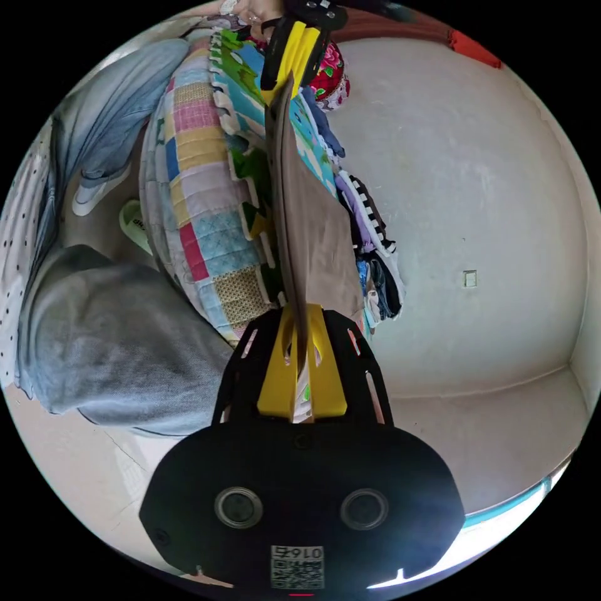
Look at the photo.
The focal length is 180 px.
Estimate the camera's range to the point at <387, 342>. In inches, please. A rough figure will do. 68 in
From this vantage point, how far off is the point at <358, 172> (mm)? 1202 mm
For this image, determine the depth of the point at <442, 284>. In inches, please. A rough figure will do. 50 in
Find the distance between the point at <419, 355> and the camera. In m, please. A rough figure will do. 1.63 m
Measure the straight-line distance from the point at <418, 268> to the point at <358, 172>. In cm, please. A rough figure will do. 98 cm
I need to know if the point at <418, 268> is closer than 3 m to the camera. Yes
